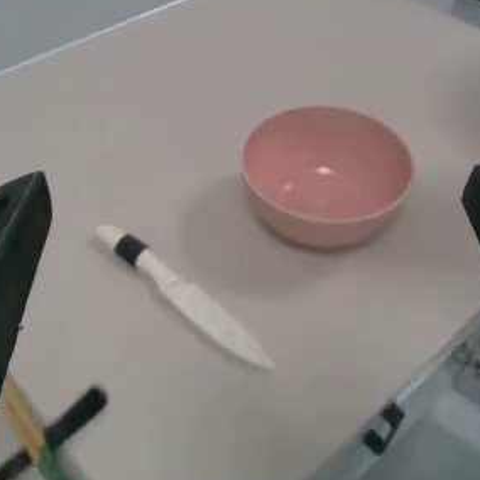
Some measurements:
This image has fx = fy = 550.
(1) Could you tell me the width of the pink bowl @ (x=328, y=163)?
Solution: approx. 14.4 centimetres
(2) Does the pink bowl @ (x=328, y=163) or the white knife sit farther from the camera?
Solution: the pink bowl
